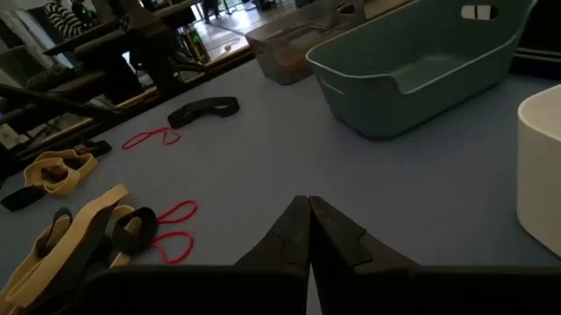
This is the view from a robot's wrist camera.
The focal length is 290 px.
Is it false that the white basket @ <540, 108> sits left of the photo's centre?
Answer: yes
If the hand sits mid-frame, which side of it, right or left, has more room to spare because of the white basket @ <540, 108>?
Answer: left
